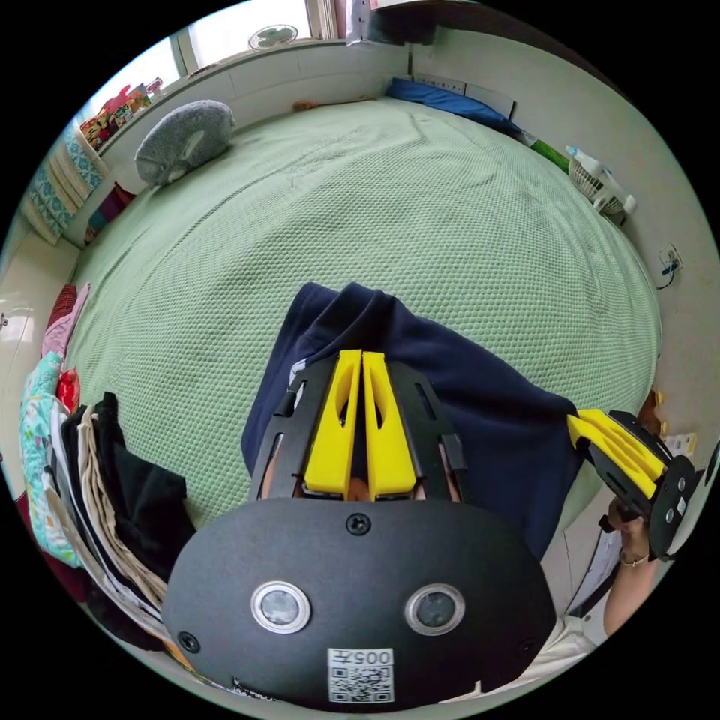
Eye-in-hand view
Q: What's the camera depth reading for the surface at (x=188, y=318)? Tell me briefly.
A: The camera is 22.2 centimeters from the surface at (x=188, y=318).
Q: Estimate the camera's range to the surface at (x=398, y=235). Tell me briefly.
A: 24.1 centimeters, roughly.
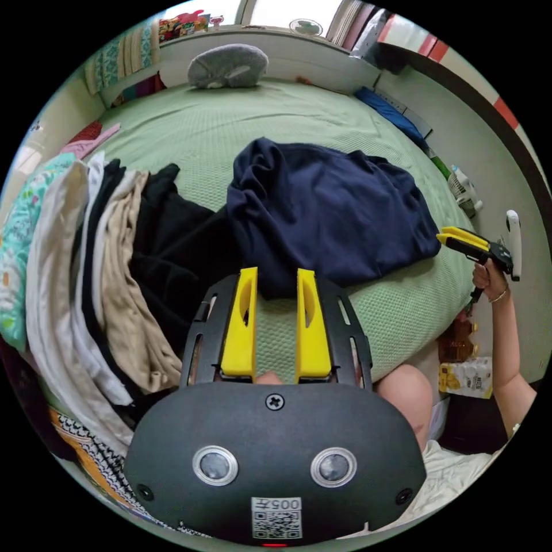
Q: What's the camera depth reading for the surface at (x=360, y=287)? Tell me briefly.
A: The camera is 26.0 centimeters from the surface at (x=360, y=287).
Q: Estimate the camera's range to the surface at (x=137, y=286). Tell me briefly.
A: 13.9 centimeters, roughly.
